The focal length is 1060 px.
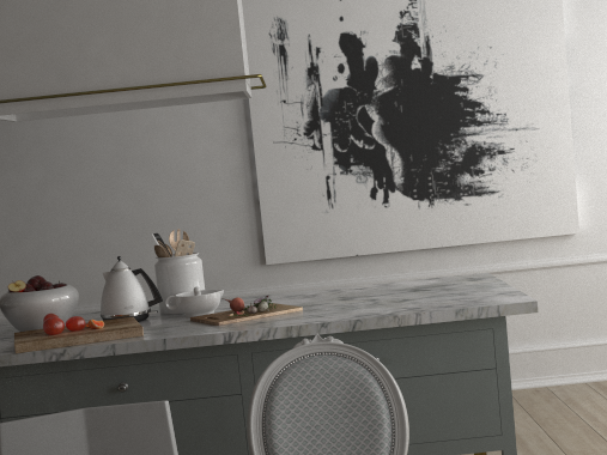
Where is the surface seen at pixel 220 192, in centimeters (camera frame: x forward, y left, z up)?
(523, 41, 17)

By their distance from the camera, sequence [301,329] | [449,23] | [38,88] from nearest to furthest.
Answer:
[301,329], [38,88], [449,23]

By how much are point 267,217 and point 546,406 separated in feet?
5.25

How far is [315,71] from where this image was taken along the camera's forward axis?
5.15 m

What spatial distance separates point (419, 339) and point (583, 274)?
6.97 feet

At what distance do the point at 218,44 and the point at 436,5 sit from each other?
1.84m

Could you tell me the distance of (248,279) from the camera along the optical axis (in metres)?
5.25

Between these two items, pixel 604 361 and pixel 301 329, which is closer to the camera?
pixel 301 329

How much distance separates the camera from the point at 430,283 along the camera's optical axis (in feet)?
13.2

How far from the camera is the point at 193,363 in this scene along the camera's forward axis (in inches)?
134

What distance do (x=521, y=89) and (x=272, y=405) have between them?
3215mm

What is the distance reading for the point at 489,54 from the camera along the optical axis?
16.9 ft

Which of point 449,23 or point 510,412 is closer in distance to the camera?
point 510,412

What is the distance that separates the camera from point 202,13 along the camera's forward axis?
3.60m

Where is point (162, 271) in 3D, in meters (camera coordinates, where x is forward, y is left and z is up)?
(3.85, 0.51, -0.16)

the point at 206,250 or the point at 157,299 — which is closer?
the point at 157,299

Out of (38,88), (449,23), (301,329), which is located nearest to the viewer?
(301,329)

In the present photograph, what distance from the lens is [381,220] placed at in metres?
5.20

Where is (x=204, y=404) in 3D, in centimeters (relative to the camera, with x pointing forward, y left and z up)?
(341, 32, -57)

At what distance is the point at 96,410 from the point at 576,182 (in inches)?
138

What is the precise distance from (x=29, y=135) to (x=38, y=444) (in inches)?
125

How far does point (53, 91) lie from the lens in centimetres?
362

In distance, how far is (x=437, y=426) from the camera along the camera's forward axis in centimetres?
341
